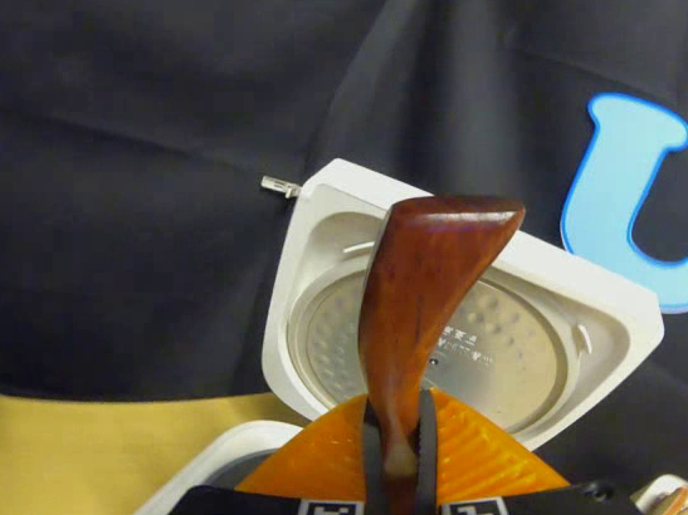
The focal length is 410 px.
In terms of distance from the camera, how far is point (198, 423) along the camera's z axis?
40.5cm

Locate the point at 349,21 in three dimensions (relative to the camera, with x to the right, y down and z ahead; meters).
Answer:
(-0.005, -0.596, 0.762)

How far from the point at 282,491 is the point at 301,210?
17.2 cm

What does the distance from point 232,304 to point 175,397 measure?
0.334m

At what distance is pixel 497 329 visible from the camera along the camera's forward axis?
8.75 inches

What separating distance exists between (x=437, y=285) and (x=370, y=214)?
12.1cm

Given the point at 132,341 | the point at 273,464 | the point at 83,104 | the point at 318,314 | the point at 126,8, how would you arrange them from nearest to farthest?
the point at 273,464 < the point at 318,314 < the point at 126,8 < the point at 83,104 < the point at 132,341

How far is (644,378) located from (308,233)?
0.574 metres

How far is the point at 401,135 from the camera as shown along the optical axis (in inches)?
27.45

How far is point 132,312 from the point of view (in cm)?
83.0

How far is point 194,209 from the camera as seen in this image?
896 millimetres

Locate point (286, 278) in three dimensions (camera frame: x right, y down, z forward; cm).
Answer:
(-3.6, 1.5, 25.2)

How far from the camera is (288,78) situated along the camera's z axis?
812 millimetres

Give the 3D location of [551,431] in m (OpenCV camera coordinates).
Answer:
(0.136, 0.143, 0.229)

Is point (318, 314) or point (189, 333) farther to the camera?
point (189, 333)

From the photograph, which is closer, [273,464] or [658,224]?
[273,464]

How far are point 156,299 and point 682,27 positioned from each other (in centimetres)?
121.7

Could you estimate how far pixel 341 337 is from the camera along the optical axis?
263 mm

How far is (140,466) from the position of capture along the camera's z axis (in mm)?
330

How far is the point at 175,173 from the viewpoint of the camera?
0.842 meters

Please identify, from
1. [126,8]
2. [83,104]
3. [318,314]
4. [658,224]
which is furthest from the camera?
[83,104]

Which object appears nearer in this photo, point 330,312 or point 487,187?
point 330,312

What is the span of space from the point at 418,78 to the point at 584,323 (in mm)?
631
